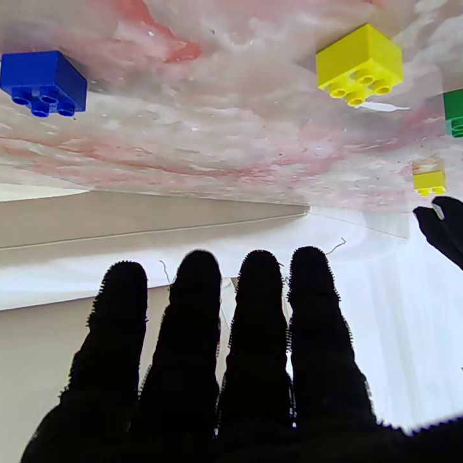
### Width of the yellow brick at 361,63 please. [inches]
1.7 in

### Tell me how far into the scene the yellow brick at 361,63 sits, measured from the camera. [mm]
167 mm

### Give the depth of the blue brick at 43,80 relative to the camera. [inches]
7.1 in

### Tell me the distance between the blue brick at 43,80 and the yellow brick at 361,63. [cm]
16.0 cm

